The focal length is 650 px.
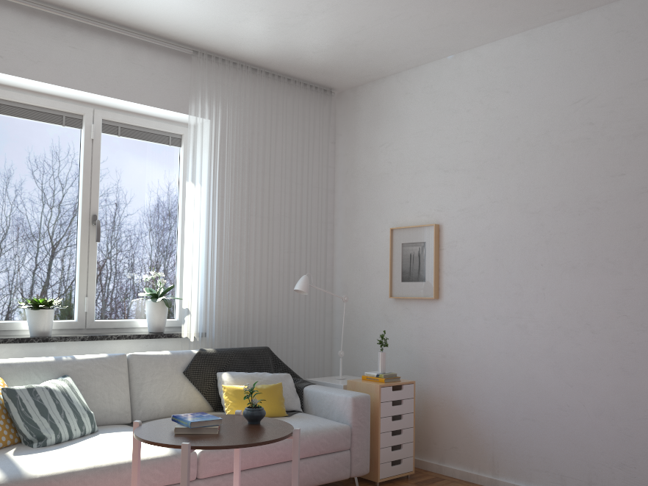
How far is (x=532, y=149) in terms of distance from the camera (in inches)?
160

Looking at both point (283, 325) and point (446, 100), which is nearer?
point (446, 100)

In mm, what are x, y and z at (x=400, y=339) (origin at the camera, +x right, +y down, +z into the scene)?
(563, 712, 4790)

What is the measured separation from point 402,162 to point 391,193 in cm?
25

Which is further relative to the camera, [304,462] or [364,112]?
[364,112]

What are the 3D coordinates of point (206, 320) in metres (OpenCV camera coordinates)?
(-0.81, 0.54, 4.49)

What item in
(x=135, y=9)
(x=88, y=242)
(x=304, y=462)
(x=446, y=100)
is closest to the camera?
(x=304, y=462)

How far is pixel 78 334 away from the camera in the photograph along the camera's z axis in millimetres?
4155

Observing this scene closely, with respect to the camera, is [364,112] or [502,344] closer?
[502,344]

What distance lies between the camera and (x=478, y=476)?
164 inches

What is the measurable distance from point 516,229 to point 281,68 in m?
2.14

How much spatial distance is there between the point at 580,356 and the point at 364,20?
7.87ft

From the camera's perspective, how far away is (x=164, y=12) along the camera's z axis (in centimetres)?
401

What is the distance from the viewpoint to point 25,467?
109 inches

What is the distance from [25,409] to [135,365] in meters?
0.82

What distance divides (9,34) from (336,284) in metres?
2.90

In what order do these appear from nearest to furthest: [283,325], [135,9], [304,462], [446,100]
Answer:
[304,462] < [135,9] < [446,100] < [283,325]

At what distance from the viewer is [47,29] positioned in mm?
3978

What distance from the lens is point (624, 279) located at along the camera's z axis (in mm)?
3576

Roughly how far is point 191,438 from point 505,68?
313cm

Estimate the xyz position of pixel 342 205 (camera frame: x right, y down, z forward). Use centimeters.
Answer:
(15, -31, 536)

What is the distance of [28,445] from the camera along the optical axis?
3083 mm

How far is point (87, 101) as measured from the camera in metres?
4.32
